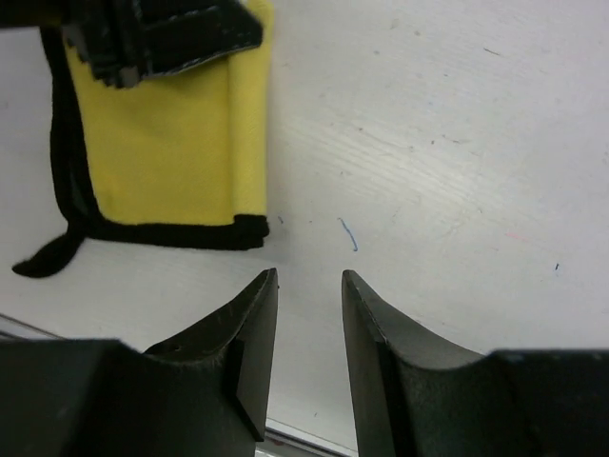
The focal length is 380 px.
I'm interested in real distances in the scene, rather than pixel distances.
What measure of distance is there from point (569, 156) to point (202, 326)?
245 millimetres

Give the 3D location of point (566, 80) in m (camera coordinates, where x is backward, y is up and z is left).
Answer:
(-0.228, 0.095, -0.157)

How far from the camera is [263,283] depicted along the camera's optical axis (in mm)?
125

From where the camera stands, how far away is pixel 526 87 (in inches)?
9.03

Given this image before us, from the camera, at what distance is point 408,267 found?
0.788 ft

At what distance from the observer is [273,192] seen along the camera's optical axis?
0.792 feet

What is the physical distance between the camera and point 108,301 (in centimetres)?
25.1

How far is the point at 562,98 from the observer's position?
0.229 m

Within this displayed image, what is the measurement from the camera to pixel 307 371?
248mm

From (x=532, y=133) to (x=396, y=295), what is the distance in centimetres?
13.2

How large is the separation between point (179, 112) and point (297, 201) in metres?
0.088

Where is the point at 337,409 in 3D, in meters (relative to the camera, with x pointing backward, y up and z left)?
(-0.249, -0.117, -0.017)

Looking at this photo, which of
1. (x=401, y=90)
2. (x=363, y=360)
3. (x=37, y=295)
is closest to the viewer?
(x=363, y=360)

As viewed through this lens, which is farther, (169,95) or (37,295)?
(37,295)

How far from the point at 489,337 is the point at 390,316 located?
7.04 inches

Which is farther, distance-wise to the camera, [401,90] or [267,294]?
[401,90]

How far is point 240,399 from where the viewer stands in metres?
0.076

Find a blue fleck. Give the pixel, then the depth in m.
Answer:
(347, 234), 0.241 m
